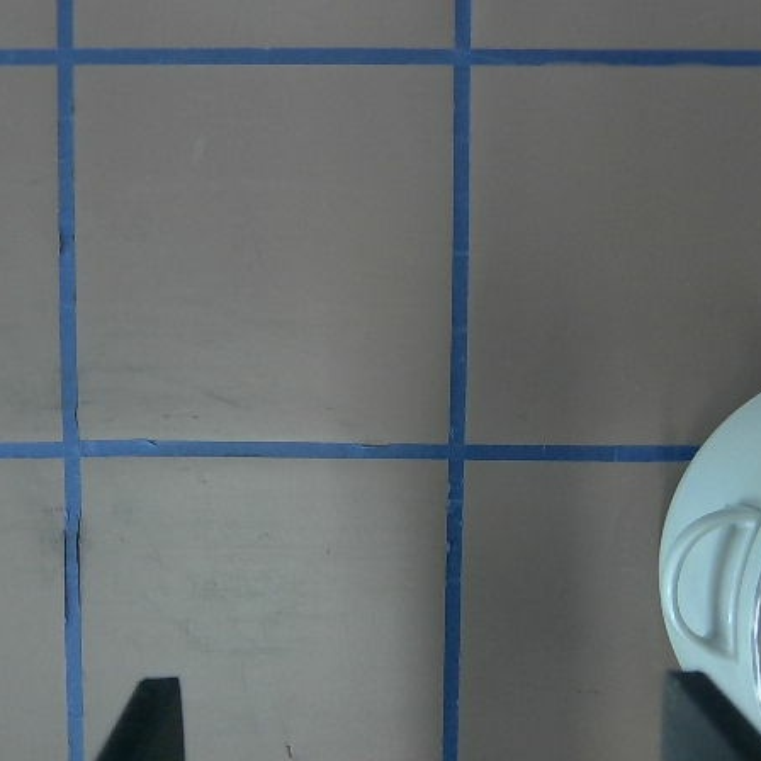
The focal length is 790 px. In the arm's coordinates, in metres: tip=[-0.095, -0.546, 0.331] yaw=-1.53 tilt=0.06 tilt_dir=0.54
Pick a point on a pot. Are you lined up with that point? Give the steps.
Pot: at (732, 561)
Where the gripper would land: (389, 473)
Offset right in the image ≈ 0.160 m
Offset up in the image ≈ -0.028 m
Image right, in the arm's axes = (cos(yaw), sin(yaw)) = (cos(-1.53), sin(-1.53)) = (0.041, -0.999)
Image up, in the arm's axes = (-sin(yaw), cos(yaw)) = (0.999, 0.041)
Move = offset right × image right + offset up × image up = 0.160 × (0.041, -0.999) + (-0.028) × (0.999, 0.041) = (-0.021, -0.161) m
New position = tip + move = (-0.095, -0.546) + (-0.021, -0.161) = (-0.116, -0.707) m
Distance to move = √((-0.021)² + (-0.161)²) = 0.162 m
Lined up (within 0.02 m)? 0.162 ≥ 0.02, so no
